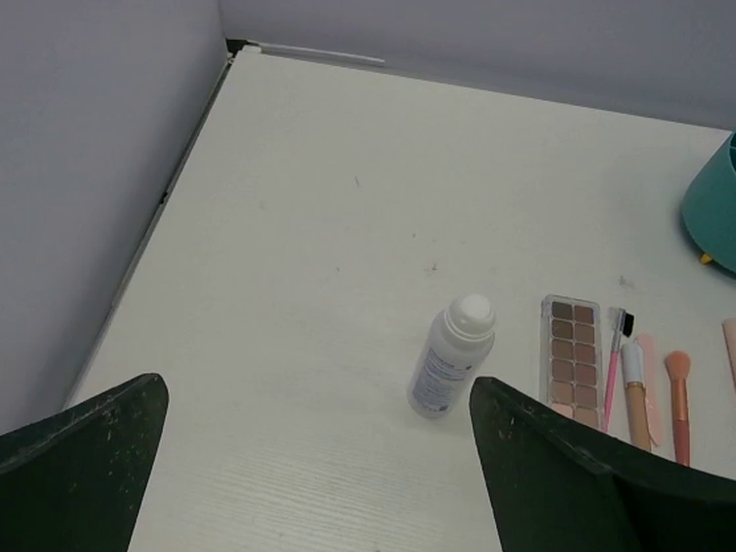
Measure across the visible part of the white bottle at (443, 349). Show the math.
Actual size: about 3.7 cm
Edges: (427, 339), (474, 370)
Apparent size = sqrt((474 - 427)^2 + (370 - 339)^2) = 56 px
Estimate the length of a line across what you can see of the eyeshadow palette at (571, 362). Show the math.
Actual size: about 5.5 cm
Edges: (542, 362), (601, 362)
Apparent size = 601 - 542 = 59 px
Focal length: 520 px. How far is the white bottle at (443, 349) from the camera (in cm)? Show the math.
Depth = focal length * actual size / apparent size = 520 * 3.7 / 56 = 34.4 cm
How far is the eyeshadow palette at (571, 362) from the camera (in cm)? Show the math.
Depth = focal length * actual size / apparent size = 520 * 5.5 / 59 = 48.5 cm
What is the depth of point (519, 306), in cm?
49.7
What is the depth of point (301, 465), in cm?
42.2
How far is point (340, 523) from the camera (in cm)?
40.2
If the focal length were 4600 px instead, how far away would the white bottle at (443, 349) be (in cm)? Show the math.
Depth = focal length * actual size / apparent size = 4600 * 3.7 / 56 = 303.9 cm
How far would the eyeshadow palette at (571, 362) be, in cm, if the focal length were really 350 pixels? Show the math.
Depth = focal length * actual size / apparent size = 350 * 5.5 / 59 = 32.6 cm
